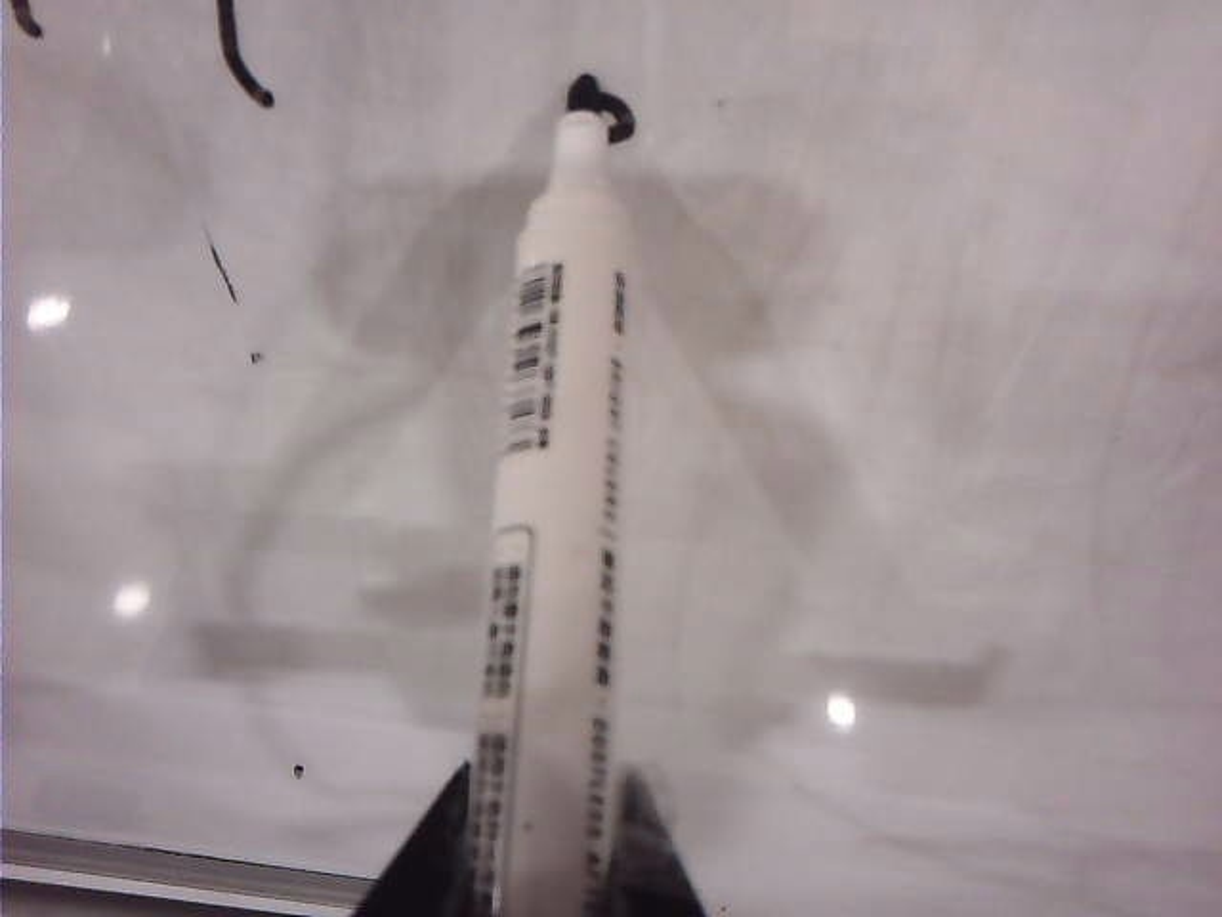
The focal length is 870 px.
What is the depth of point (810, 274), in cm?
13.6
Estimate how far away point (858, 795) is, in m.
0.229
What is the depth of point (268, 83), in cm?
12.2
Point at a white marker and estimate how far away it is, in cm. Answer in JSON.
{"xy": [541, 778], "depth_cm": 8.3}
